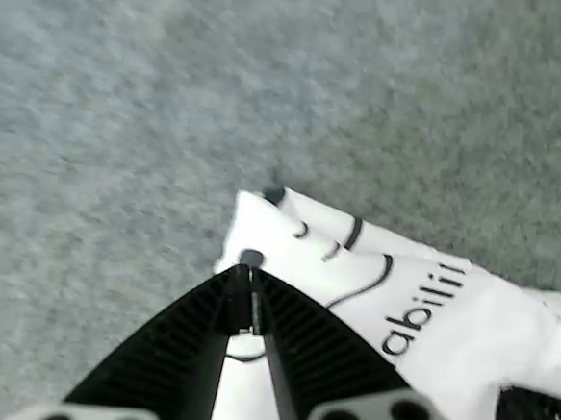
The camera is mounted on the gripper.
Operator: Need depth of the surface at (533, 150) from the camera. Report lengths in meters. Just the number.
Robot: 0.190
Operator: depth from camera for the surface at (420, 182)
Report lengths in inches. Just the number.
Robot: 7.5
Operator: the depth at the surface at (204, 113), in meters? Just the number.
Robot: 0.175
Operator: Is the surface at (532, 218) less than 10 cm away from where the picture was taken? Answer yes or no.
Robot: No
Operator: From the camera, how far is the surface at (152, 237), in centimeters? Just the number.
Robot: 18.7
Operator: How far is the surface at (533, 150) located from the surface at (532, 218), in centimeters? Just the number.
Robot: 3.0
